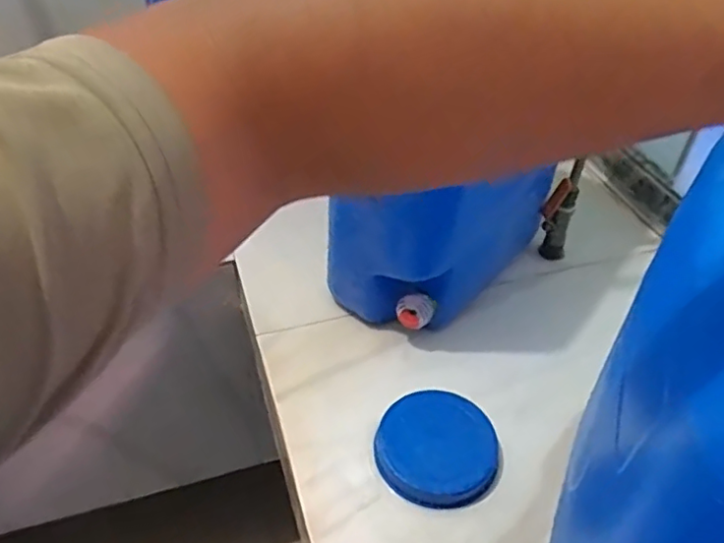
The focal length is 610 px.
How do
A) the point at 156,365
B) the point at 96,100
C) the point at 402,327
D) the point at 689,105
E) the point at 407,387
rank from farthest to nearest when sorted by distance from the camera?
the point at 156,365 → the point at 402,327 → the point at 407,387 → the point at 689,105 → the point at 96,100

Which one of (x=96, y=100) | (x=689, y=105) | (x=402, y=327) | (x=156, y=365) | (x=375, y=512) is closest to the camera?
(x=96, y=100)

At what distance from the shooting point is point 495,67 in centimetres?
20.1

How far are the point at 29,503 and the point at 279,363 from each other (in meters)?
0.625

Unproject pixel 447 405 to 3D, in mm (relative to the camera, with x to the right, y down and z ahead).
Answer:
(90, 142, 649)

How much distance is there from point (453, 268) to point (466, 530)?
0.265 meters

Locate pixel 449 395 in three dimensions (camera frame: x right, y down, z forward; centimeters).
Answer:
(9.4, 13.4, 66.0)

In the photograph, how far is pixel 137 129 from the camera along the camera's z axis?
0.630ft

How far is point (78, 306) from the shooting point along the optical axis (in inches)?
7.33

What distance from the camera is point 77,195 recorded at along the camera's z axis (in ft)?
0.583

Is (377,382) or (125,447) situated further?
(125,447)

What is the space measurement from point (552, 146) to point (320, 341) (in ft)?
1.745

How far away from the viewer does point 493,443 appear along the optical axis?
2.031 ft

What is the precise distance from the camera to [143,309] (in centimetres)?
20.9

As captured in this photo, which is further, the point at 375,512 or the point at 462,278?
the point at 462,278

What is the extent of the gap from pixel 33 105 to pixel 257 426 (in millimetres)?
967

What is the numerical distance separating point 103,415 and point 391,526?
24.11 inches

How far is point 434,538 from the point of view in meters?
0.568

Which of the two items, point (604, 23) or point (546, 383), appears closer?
point (604, 23)

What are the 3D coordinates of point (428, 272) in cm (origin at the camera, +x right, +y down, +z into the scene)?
(7.1, 0.2, 65.4)

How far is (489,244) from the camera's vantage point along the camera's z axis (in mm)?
690

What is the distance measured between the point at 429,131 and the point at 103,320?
12.7cm

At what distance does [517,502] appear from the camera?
0.596 m
